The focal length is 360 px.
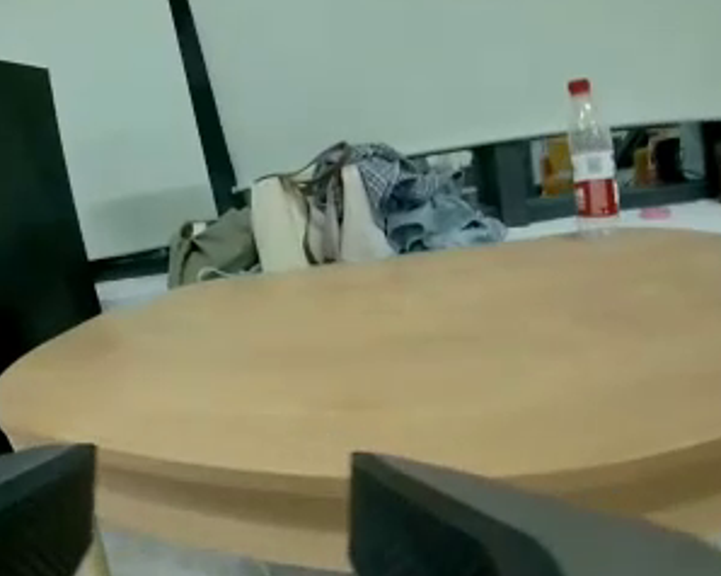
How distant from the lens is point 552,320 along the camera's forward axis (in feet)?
1.053

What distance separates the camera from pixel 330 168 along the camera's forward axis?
80.1 cm

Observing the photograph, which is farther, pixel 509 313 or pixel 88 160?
pixel 88 160

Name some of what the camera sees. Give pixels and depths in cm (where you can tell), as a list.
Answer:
- bottle (593, 182)
- thin leg (100, 574): 33.5 cm

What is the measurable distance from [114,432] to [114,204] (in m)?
1.156

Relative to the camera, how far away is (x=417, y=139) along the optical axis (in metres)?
0.986

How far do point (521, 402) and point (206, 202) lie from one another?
3.434 feet

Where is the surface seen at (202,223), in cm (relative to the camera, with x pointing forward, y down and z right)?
(94.5, -18.3, -43.3)

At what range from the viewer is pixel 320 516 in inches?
8.81

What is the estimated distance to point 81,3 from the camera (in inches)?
32.32

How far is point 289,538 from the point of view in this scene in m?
0.237

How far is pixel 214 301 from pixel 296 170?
25.14 inches

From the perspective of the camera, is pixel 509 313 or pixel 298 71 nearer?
pixel 509 313

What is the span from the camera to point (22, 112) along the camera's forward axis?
1.662 ft

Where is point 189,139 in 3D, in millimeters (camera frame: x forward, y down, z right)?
(979, -466, -495)

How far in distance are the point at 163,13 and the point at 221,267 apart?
2.796 feet

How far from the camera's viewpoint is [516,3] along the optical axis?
2.742 feet

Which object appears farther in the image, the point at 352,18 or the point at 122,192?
the point at 122,192
